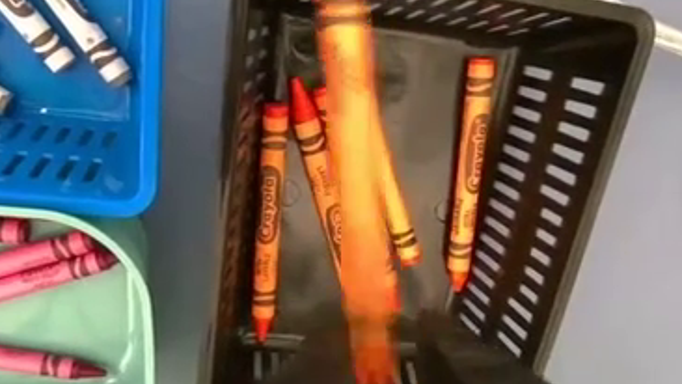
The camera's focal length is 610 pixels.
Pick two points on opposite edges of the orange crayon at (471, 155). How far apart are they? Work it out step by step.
Real size ≈ 8.7 cm
Endpoints: (456, 291), (482, 58)
Size in the image = sqrt((482 - 456)^2 + (291 - 58)^2) = 234 px
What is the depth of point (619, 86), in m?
0.168
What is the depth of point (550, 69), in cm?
19.6
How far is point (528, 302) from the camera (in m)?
0.204
